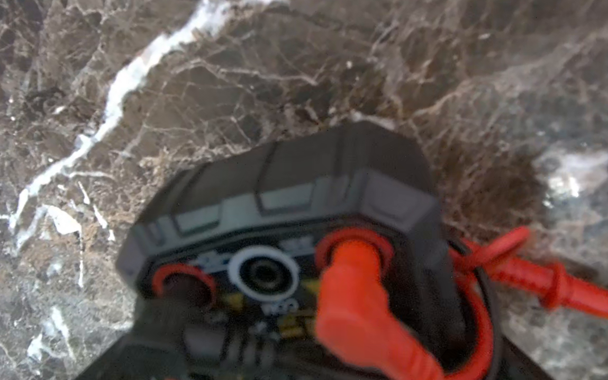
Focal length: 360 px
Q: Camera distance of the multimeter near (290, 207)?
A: 6.2 centimeters
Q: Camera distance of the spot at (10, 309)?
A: 19.2 centimeters
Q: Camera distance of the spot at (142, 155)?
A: 13.4 centimeters
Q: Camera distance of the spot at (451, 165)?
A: 10.2 centimeters
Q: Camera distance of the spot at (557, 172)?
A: 9.4 centimeters
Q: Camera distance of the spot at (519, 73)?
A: 8.9 centimeters
